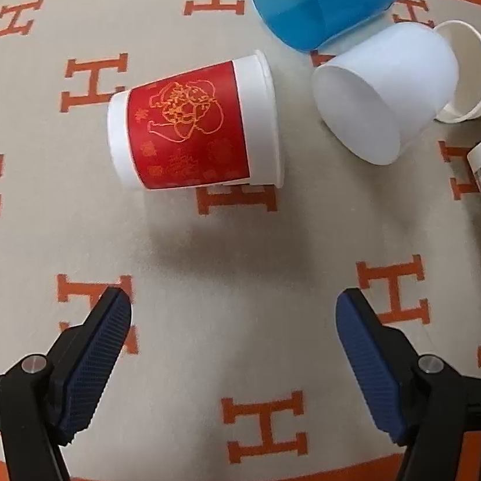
Input: A robot computes the horizontal offset from the red printed paper cup at (200,127) to the white cup at (381,90) in image pixels, with x increasing rightward. Is that offset negative or positive?
Output: positive
Input: To hide the white cup at (381,90), which half of the photo should you cover, the right or left?
Output: right
